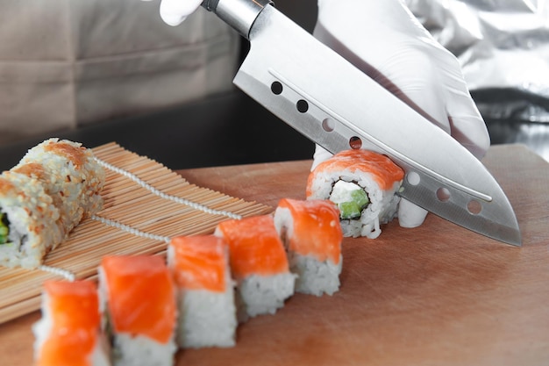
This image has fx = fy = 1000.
Q1. What's the physical length of the sushi roll seen at (203, 291)? A rough figure will do.
A1. About 42 millimeters.

Q2. Could you tell me the width of the avocado filling seen at (349, 199)? A rough figure will do.
A2. About 14 millimeters.

Q3. What's the spatial distance between the avocado filling seen at (349, 199) and the sushi roll seen at (203, 291)? A rough figure will do.
A3. About 110 millimeters.

Q4. the sushi roll seen at (203, 291) how wide
A rough figure will do.
A4. About 21 millimeters.

